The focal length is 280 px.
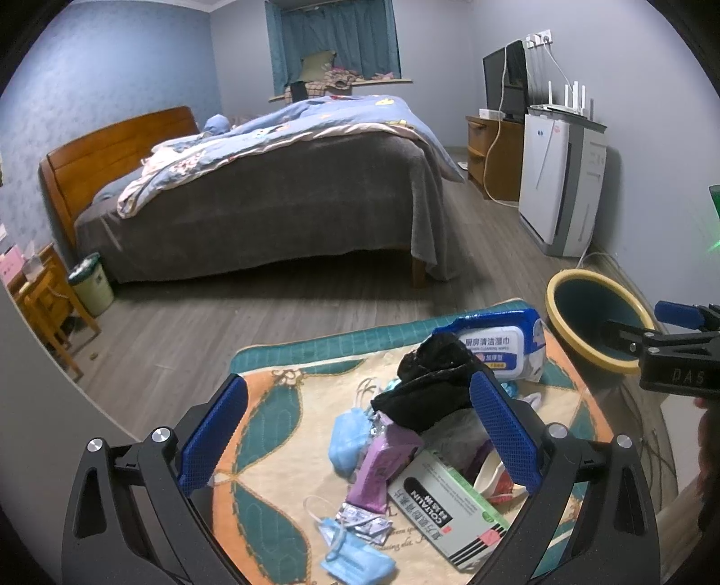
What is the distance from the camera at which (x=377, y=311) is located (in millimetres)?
818

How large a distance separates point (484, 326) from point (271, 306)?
0.718 metres

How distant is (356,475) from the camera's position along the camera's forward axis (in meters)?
0.245

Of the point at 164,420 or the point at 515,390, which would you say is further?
the point at 164,420

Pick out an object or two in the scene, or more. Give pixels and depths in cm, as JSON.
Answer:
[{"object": "patterned teal-and-orange quilted mat", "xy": [270, 450], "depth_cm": 29.3}, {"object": "limp purple foil wrapper", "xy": [383, 468], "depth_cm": 23.4}, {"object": "grey-and-green cardboard box", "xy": [446, 509], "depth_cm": 19.0}, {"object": "crumpled black plastic bag", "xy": [428, 387], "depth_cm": 20.5}]

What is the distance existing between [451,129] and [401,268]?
255.3 cm

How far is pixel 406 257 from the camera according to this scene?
1.031m

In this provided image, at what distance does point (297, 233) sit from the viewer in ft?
2.674

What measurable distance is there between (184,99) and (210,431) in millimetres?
3343

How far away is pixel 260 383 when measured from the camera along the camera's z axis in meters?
0.368

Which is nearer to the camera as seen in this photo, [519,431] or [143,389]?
[519,431]

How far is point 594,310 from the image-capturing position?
451 millimetres

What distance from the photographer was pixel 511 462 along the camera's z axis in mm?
67

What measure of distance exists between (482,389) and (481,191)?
1764 mm

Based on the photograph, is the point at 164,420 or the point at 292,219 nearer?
the point at 164,420

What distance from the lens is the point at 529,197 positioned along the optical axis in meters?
1.051

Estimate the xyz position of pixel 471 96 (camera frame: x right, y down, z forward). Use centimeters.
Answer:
(121.4, -219.8, 226.2)

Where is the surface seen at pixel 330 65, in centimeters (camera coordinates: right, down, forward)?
(-37.4, -290.9, 256.5)
